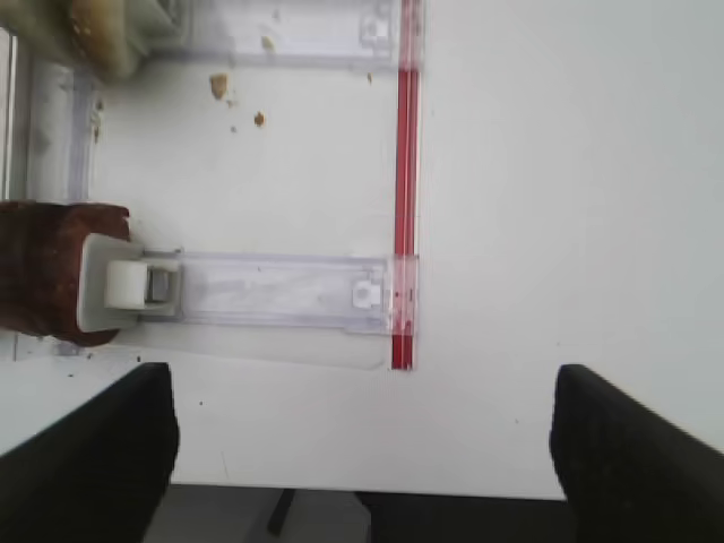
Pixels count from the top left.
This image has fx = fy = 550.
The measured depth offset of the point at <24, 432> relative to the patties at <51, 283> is 55 millimetres.
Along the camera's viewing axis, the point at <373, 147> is 276 millimetres out.
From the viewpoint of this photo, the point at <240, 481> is 265 millimetres away.
